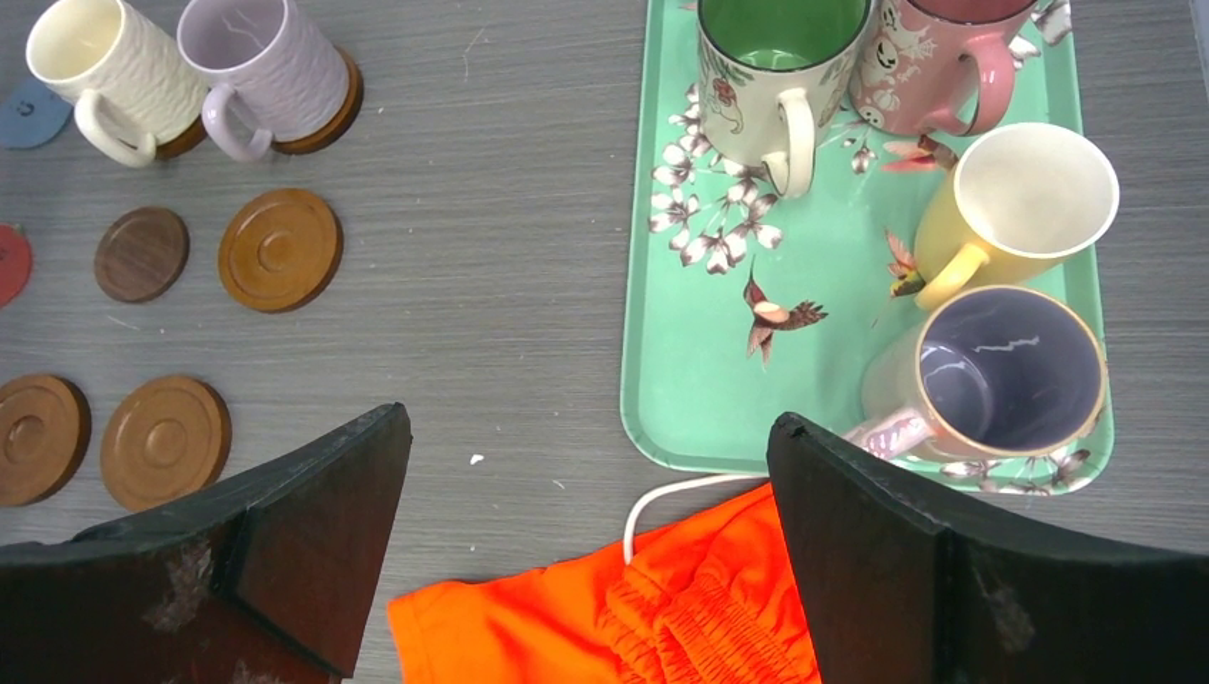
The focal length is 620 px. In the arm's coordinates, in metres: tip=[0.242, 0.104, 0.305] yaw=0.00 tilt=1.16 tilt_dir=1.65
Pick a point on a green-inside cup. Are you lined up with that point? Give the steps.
Green-inside cup: pixel (774, 34)
Where the gripper would land if lowered straight down: (663, 491)
Error right in the image ≈ 0.093 m
Error up in the image ≈ 0.318 m
Image right, in the arm's axes = (cos(yaw), sin(yaw)) = (cos(0.00), sin(0.00)) = (1.000, 0.000)
Image up, in the arm's axes = (-sin(yaw), cos(yaw)) = (0.000, 1.000)
Move = error right × image right + error up × image up = 0.093 × (1.000, 0.000) + 0.318 × (0.000, 1.000) = (0.093, 0.318) m
New position = tip + move = (0.242, 0.104) + (0.093, 0.318) = (0.335, 0.422) m
Distance to move = √(0.093² + 0.318²) = 0.331 m
Lined up (within 0.02 m)? 0.331 ≥ 0.02, so no
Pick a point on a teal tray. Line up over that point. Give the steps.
Teal tray: pixel (707, 398)
Where the gripper would land if lowered straight down: (663, 491)
Error right in the image ≈ 0.033 m
Error up in the image ≈ 0.064 m
Image right, in the arm's axes = (cos(yaw), sin(yaw)) = (cos(0.00), sin(0.00)) = (1.000, 0.000)
Image up, in the arm's axes = (-sin(yaw), cos(yaw)) = (0.000, 1.000)
Move = error right × image right + error up × image up = 0.033 × (1.000, 0.000) + 0.064 × (0.000, 1.000) = (0.033, 0.064) m
New position = tip + move = (0.242, 0.104) + (0.033, 0.064) = (0.275, 0.168) m
Distance to move = √(0.033² + 0.064²) = 0.072 m
Lined up before moving (within 0.02 m)? 0.072 ≥ 0.02, so no
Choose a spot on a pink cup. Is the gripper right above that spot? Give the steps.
Pink cup: pixel (938, 57)
Where the gripper would land if lowered straight down: (663, 491)
Error right in the image ≈ 0.179 m
Error up in the image ≈ 0.247 m
Image right, in the arm's axes = (cos(yaw), sin(yaw)) = (cos(0.00), sin(0.00)) = (1.000, 0.000)
Image up, in the arm's axes = (-sin(yaw), cos(yaw)) = (0.000, 1.000)
Move = error right × image right + error up × image up = 0.179 × (1.000, 0.000) + 0.247 × (0.000, 1.000) = (0.179, 0.247) m
New position = tip + move = (0.242, 0.104) + (0.179, 0.247) = (0.421, 0.351) m
Distance to move = √(0.179² + 0.247²) = 0.305 m
Lined up (within 0.02 m)? 0.305 ≥ 0.02, so no
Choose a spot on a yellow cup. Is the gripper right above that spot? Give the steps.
Yellow cup: pixel (1025, 200)
Where the gripper would land if lowered straight down: (663, 491)
Error right in the image ≈ 0.230 m
Error up in the image ≈ 0.168 m
Image right, in the arm's axes = (cos(yaw), sin(yaw)) = (cos(0.00), sin(0.00)) = (1.000, 0.000)
Image up, in the arm's axes = (-sin(yaw), cos(yaw)) = (0.000, 1.000)
Move = error right × image right + error up × image up = 0.230 × (1.000, 0.000) + 0.168 × (0.000, 1.000) = (0.230, 0.168) m
New position = tip + move = (0.242, 0.104) + (0.230, 0.168) = (0.472, 0.272) m
Distance to move = √(0.230² + 0.168²) = 0.285 m
Lined up (within 0.02 m)? 0.285 ≥ 0.02, so no
